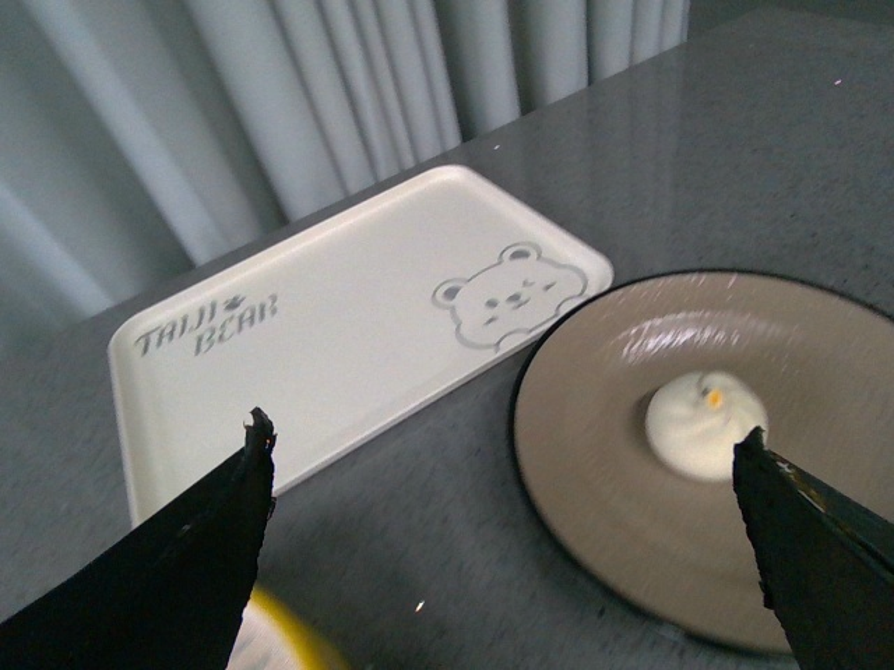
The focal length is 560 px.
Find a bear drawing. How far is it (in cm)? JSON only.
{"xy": [525, 289], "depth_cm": 45.4}
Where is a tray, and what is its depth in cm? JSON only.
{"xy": [345, 327], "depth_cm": 46.8}
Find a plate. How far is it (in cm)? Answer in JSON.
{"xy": [660, 533], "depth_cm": 27.0}
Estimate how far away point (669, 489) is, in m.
0.287
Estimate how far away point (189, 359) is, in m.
0.478
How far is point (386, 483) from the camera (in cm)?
34.8
